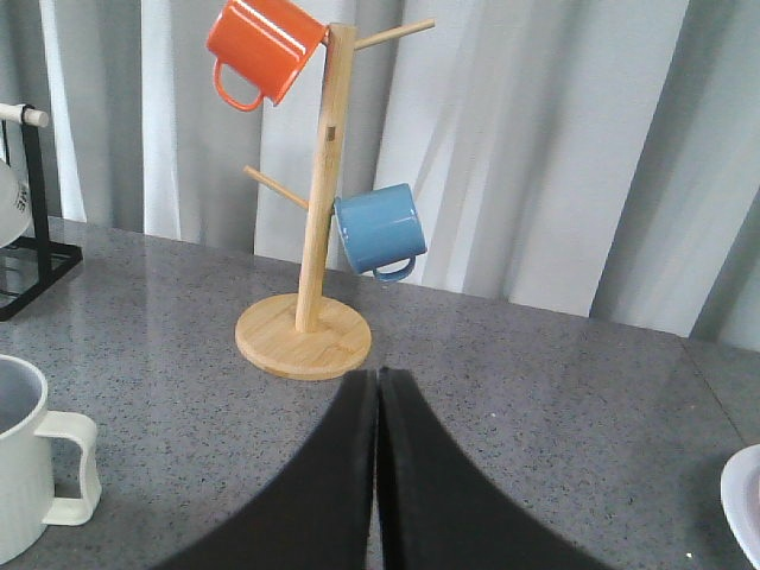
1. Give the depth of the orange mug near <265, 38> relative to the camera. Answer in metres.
It's 0.430 m away.
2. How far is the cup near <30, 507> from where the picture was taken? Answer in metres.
Maybe 0.333 m.
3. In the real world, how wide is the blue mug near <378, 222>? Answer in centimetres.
Around 6.8 cm across.
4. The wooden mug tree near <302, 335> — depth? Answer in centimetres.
It's 55.6 cm away.
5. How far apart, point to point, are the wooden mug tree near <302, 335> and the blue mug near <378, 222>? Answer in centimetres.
That's roughly 14.2 cm.
